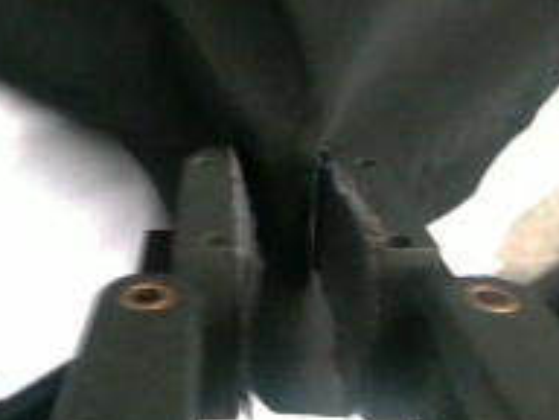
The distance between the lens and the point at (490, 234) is 36 cm.
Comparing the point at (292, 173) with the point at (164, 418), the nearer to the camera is the point at (164, 418).
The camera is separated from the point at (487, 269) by 35 cm.
